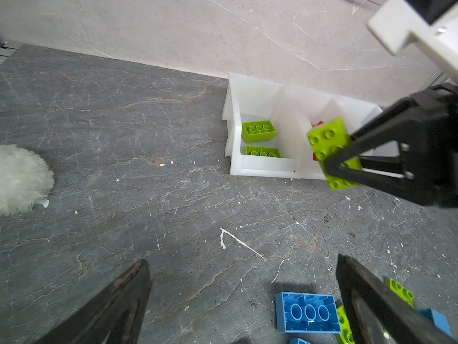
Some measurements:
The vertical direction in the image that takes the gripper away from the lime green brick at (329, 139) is down.
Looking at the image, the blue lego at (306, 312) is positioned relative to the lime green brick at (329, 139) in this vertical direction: down.
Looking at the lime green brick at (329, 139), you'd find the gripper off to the left in this shot.
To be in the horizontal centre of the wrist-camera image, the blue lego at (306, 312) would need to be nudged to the left.
